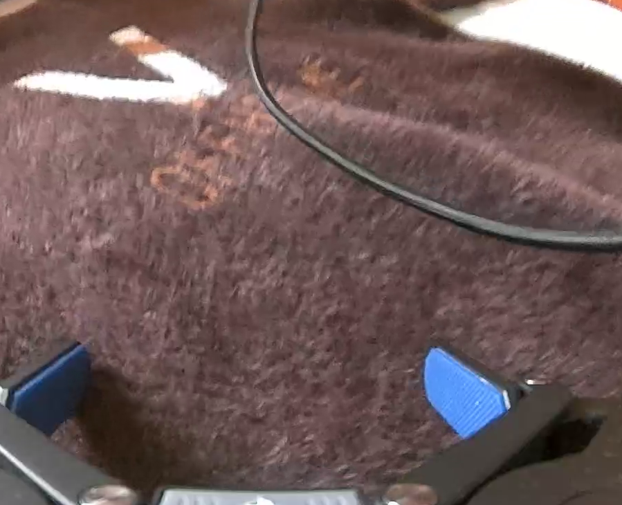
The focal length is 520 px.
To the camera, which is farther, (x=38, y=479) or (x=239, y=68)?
(x=239, y=68)

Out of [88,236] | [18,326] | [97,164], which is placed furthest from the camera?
[97,164]

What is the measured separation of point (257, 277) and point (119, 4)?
0.988 ft

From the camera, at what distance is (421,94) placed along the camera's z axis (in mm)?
285

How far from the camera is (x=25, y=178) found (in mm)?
198

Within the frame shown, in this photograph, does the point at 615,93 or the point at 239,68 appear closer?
the point at 239,68

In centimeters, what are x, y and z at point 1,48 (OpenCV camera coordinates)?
(-21.1, -14.0, 29.2)

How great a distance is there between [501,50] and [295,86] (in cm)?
17.9

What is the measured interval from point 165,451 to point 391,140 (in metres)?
0.18

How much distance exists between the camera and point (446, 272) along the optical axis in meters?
0.18

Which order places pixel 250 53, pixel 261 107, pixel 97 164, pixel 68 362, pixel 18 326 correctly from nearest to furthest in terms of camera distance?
pixel 68 362 < pixel 18 326 < pixel 97 164 < pixel 261 107 < pixel 250 53

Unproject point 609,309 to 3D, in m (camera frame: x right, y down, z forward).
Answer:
(0.118, 0.024, 0.180)

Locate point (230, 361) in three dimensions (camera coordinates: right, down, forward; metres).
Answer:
(-0.023, 0.032, 0.147)

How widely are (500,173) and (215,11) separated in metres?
0.24

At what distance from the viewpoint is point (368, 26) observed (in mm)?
353

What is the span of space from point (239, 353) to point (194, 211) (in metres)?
0.07

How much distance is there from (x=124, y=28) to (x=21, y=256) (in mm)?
225

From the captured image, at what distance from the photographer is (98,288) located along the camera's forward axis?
0.527 feet

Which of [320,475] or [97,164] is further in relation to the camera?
[97,164]

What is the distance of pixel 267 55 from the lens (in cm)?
29.9

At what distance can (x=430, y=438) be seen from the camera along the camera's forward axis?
5.42 inches

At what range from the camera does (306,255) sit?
7.17 inches

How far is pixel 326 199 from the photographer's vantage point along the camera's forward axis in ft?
0.68
